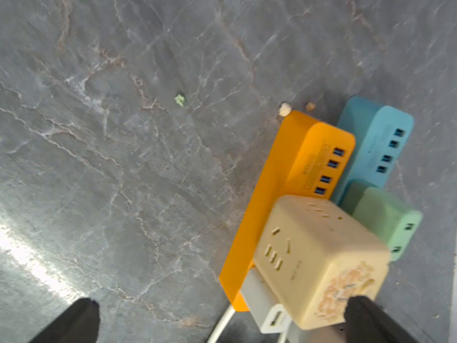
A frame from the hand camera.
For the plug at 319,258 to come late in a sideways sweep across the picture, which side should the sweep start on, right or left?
left
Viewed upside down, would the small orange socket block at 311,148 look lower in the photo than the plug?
yes
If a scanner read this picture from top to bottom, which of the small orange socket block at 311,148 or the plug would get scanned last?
the plug
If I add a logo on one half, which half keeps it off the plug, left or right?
left
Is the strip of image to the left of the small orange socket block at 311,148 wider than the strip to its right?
yes
